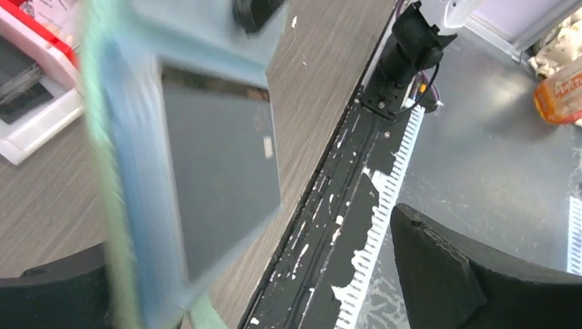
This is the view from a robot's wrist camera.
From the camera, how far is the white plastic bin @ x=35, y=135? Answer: About 399 millimetres
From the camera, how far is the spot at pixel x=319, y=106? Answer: About 569 millimetres
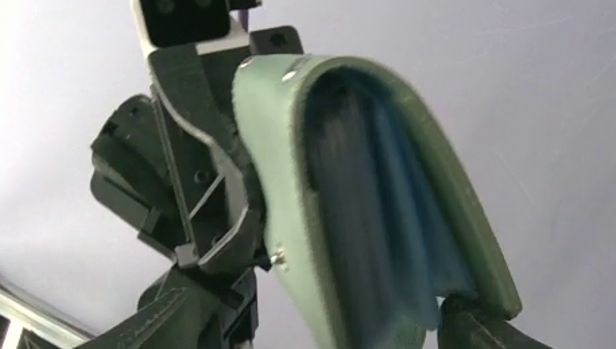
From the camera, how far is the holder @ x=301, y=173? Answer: About 107 millimetres
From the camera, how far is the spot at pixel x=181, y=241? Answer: About 354 millimetres
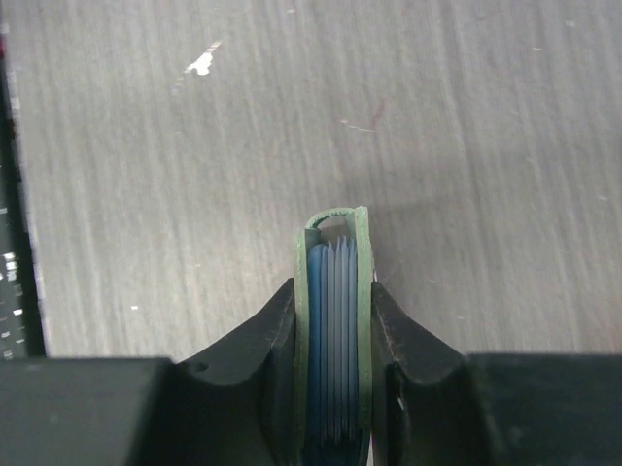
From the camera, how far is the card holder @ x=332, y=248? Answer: About 124 millimetres
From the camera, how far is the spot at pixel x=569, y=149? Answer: About 206 millimetres
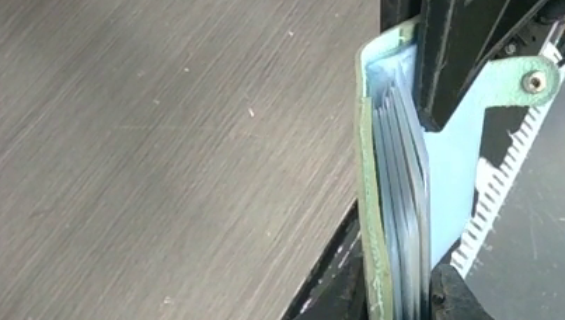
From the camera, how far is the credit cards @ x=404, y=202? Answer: About 114 millimetres
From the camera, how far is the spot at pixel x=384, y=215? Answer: About 107 millimetres
